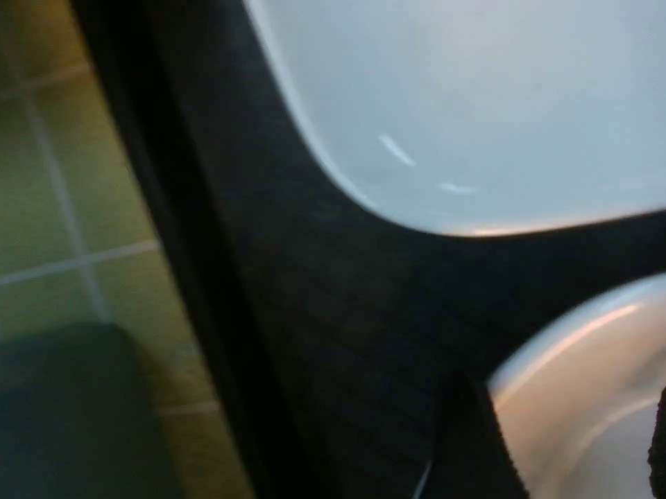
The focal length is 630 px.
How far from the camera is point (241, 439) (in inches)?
6.42

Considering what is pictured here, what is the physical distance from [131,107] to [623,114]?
106 mm

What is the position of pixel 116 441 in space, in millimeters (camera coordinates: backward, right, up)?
(-153, -53, -47)

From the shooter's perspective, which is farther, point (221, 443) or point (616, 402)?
point (221, 443)

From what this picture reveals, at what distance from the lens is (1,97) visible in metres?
0.157

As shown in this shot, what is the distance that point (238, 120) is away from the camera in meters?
0.144

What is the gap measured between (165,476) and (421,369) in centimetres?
7.6

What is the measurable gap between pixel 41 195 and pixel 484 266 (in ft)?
0.368

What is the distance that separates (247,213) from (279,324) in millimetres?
29

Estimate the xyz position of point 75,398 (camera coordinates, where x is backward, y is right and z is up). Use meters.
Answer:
(-0.146, -0.059, -0.034)

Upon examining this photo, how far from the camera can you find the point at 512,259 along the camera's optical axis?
0.442 feet

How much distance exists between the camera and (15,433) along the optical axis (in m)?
0.125

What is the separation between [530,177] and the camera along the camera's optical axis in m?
0.124

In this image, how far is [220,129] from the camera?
146 millimetres

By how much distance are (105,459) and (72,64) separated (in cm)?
9.3

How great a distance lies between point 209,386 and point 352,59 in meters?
0.091

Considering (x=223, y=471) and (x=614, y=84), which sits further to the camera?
(x=223, y=471)

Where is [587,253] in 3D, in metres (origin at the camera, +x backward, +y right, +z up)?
(-0.130, 0.053, -0.001)

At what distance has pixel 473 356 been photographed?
14.4 cm

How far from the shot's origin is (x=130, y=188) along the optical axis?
15.2 cm
